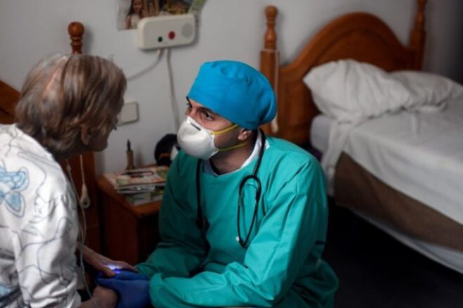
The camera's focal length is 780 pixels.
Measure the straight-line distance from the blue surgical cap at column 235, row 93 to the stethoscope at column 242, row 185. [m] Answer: 0.282 meters
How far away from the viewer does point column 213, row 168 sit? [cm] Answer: 245.0 centimeters
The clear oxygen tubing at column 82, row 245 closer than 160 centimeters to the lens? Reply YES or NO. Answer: NO
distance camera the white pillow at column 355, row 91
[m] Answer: 3.420 meters
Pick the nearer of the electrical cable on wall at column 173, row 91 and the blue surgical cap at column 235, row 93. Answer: The blue surgical cap
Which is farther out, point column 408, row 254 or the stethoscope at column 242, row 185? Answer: Point column 408, row 254
